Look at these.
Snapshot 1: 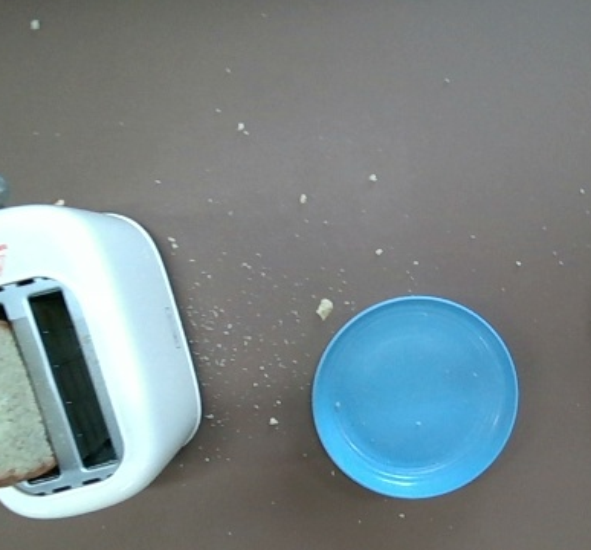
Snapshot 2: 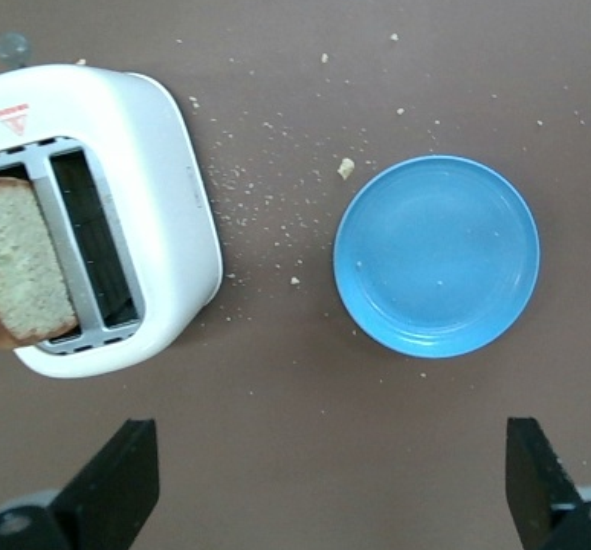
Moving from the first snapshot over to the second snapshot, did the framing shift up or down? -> Down.
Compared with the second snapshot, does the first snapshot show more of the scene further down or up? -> Up.
